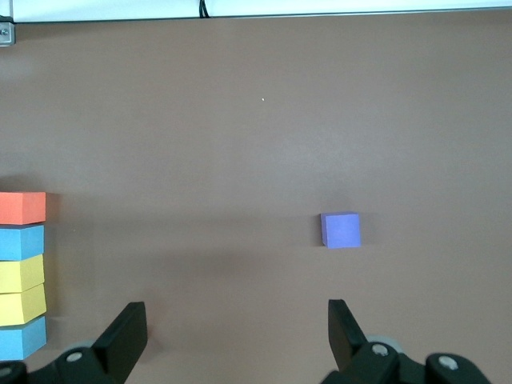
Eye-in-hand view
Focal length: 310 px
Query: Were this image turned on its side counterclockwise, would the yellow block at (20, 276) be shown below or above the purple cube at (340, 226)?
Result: below
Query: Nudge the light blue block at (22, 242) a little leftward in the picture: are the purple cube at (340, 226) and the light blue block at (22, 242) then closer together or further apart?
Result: further apart
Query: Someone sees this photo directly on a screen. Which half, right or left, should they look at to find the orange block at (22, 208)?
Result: left
